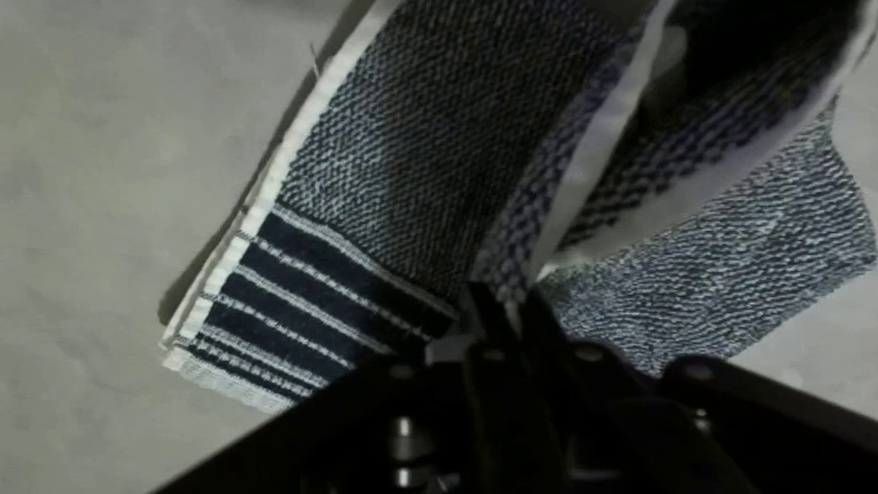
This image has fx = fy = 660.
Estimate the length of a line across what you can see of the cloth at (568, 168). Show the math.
True size ≈ 23.7 cm
Edges: (262, 168), (846, 168)
Apparent size = 846 - 262 = 584 px
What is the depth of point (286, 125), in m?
0.279
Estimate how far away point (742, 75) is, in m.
0.161
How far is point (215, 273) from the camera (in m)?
0.306
